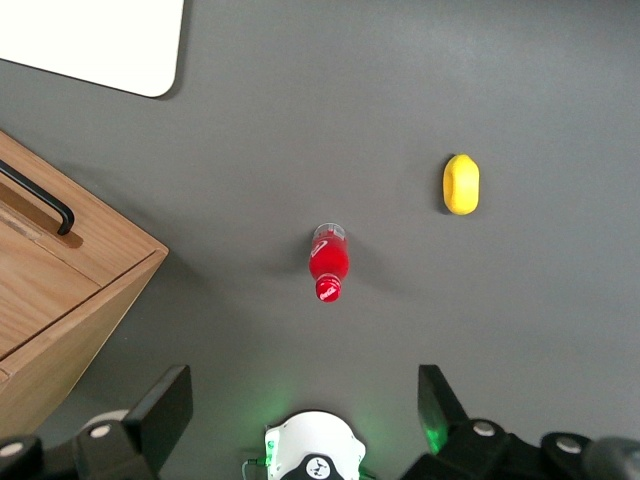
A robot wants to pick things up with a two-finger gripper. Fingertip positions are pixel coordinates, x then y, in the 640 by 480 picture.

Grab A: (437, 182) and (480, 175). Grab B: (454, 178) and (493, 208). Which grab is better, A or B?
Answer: A

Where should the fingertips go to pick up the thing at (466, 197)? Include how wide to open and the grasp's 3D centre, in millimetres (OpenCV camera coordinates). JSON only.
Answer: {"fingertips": [[438, 168], [480, 196]], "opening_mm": 76, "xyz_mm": [193, -83, 553]}

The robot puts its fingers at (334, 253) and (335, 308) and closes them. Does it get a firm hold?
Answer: Yes

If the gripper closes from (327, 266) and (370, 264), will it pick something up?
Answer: No

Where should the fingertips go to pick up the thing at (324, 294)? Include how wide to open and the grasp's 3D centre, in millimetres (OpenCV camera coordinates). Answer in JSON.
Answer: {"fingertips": [[307, 281], [349, 281]], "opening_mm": 49, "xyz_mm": [4, 48, 453]}

